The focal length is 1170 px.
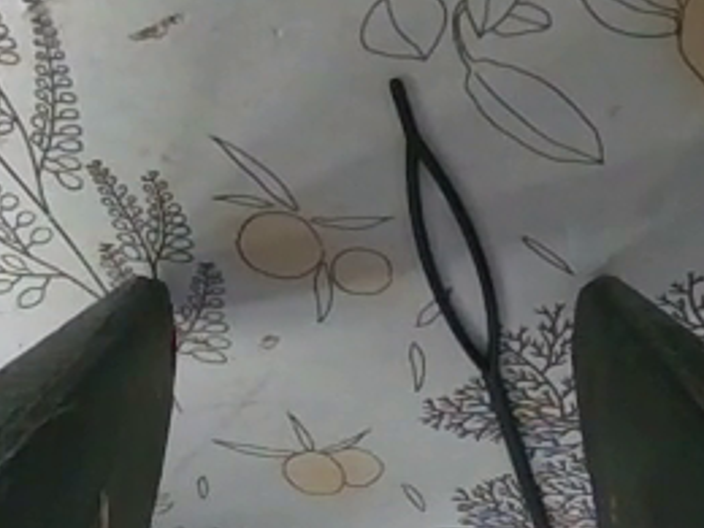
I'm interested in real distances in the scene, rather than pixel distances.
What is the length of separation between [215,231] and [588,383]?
0.160 feet

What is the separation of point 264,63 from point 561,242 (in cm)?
4.4

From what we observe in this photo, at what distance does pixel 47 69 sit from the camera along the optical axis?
0.422 ft

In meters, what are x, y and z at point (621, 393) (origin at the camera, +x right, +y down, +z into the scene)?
(0.027, 0.013, 0.120)

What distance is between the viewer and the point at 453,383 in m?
0.164

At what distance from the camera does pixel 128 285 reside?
5.34 inches

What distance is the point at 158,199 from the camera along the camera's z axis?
14.2 centimetres

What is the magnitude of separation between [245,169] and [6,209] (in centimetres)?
3.0

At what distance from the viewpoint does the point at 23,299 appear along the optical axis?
0.510ft

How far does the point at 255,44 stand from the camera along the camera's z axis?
0.125 m

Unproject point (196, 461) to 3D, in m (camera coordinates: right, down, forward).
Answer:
(-0.023, 0.029, 0.179)

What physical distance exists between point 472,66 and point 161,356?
51 mm

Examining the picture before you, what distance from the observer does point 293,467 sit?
179 millimetres

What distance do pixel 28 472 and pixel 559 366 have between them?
8.7 centimetres

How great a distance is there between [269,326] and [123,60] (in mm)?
45

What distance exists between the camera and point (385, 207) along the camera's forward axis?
0.141m

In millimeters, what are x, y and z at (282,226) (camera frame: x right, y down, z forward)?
(-8, -5, 144)

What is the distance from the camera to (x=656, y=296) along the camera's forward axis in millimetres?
150
